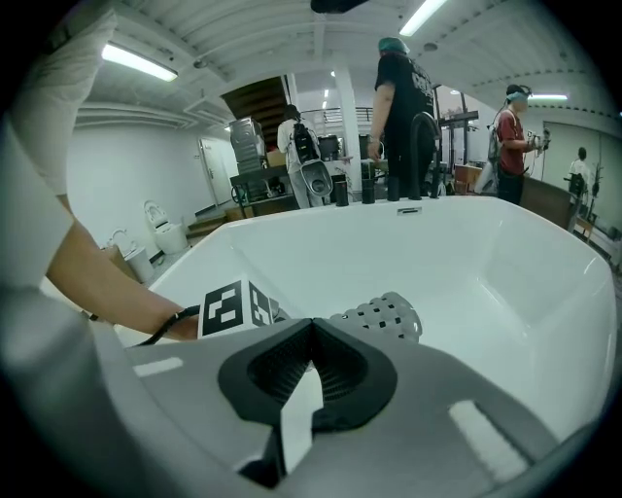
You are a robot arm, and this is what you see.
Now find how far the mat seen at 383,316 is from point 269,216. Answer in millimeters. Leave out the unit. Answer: 473
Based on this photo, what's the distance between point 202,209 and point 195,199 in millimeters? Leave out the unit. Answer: 308
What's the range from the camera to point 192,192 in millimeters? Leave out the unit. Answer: 2790
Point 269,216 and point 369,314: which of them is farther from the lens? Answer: point 269,216
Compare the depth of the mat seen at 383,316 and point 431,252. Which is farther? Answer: point 431,252
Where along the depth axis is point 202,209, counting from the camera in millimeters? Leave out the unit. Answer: 3126
